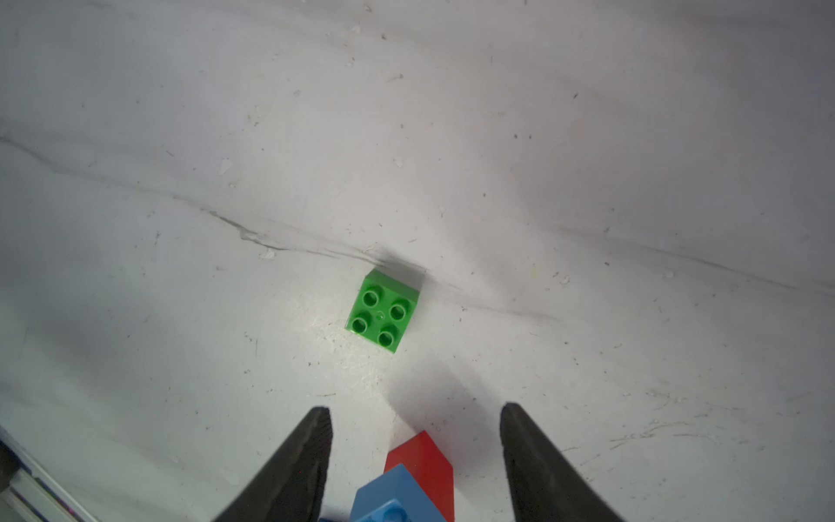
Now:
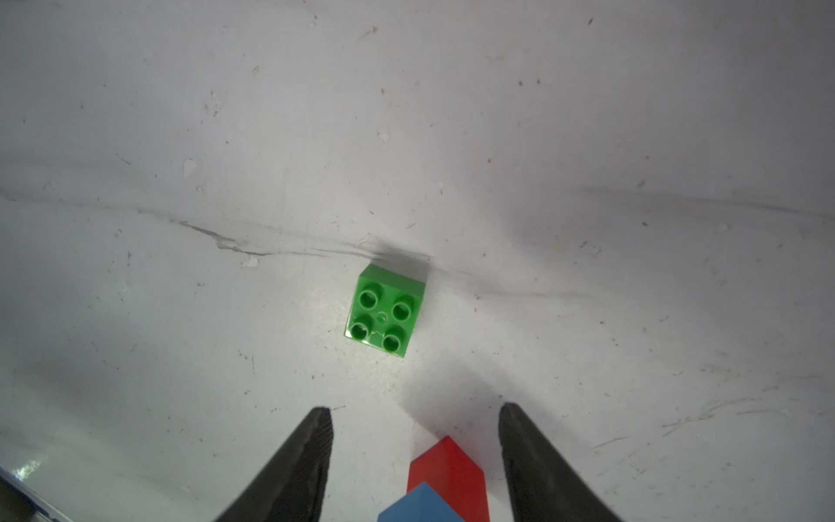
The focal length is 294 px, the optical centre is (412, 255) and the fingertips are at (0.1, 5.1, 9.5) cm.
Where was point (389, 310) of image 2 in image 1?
[387, 310]
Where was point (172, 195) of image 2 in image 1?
[207, 187]
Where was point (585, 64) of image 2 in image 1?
[569, 128]
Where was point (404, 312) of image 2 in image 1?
[399, 314]
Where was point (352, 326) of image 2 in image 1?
[353, 320]
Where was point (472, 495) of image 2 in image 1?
[441, 484]
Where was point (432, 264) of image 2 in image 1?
[427, 276]
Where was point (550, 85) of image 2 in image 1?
[539, 141]
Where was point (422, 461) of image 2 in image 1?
[399, 452]
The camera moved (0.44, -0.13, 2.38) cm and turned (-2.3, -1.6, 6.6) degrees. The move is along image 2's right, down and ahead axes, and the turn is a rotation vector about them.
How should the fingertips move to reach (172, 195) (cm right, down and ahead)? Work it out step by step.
Match in image 1: (207, 187)
Lens distortion: small
Without the rotation = (207, 187) rotated by (2.3, 1.6, -6.6) degrees = (210, 199)
Parallax in x = 210 - 172 = 38 px
Pixels from centre = 210 - 412 = -202 px
Depth = (focal length * move right - pixels from centre * move ahead) / parallax = (294 * 0.44 - (-202) * 2.38) / 38 = (129.36 - (-480.76)) / 38 = 610.12 / 38 = 16.1 cm
Right of the camera ~ -13.2 cm
Down from the camera ~ -3.1 cm
Offset = (right, down, depth) - fingertips = (-13.2, -3.1, 16.1) - (0.1, 5.1, 9.5) = (-13.3, -8.2, 6.6) cm
Would closing now pinch that exact spot? no
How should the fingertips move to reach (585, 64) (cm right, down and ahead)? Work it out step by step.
Match in image 1: (569, 128)
Lens distortion: small
Without the rotation = (569, 128) rotated by (2.3, 1.6, -6.6) degrees = (566, 93)
Parallax in y = 93 - 64 = 29 px
Pixels from centre = 93 - 255 = -162 px
Depth = (focal length * move down - pixels from centre * move ahead) / parallax = (294 * (-0.13) - (-162) * 2.38) / 29 = (-38.22 - (-385.56)) / 29 = 347.34 / 29 = 12.0 cm
Right of the camera ~ 7.1 cm
Down from the camera ~ -7.3 cm
Offset = (right, down, depth) - fingertips = (7.1, -7.3, 12.0) - (0.1, 5.1, 9.5) = (7.0, -12.4, 2.5) cm
Would closing now pinch that exact spot? no
